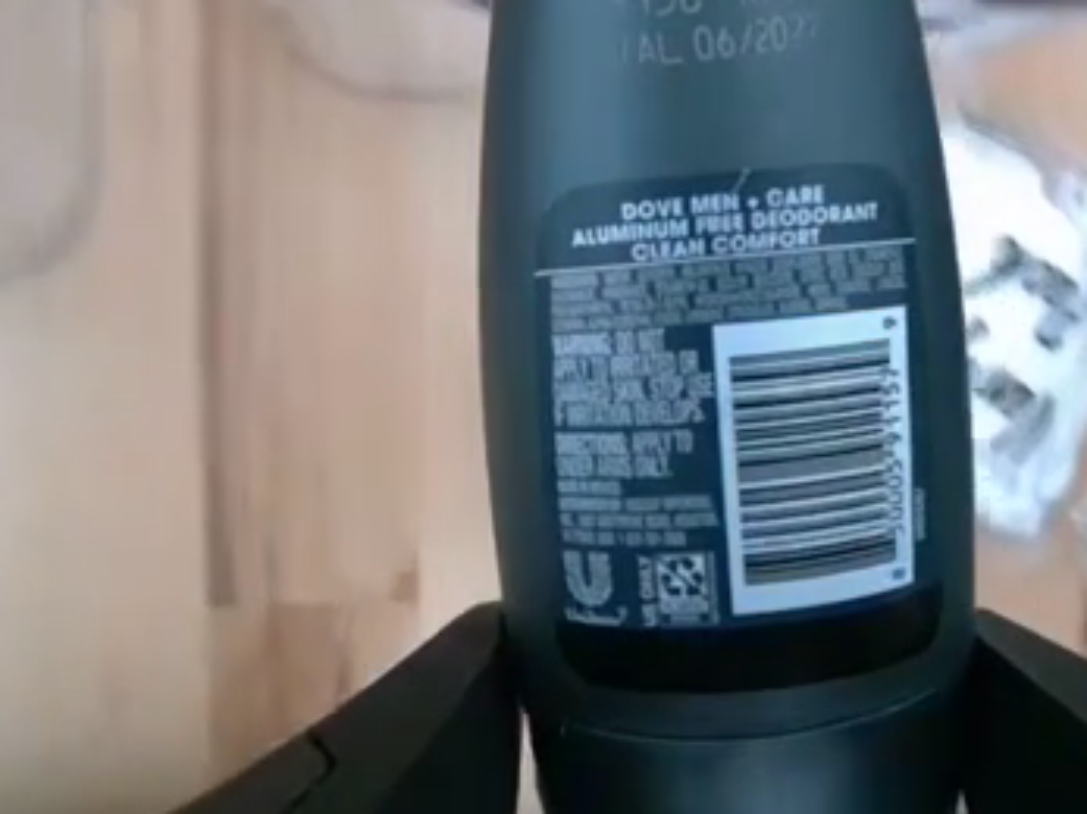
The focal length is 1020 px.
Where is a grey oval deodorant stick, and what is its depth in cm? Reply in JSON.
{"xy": [718, 289], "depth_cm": 7.4}
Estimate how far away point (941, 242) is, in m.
0.080
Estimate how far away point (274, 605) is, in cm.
22.9
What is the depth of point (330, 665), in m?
0.233
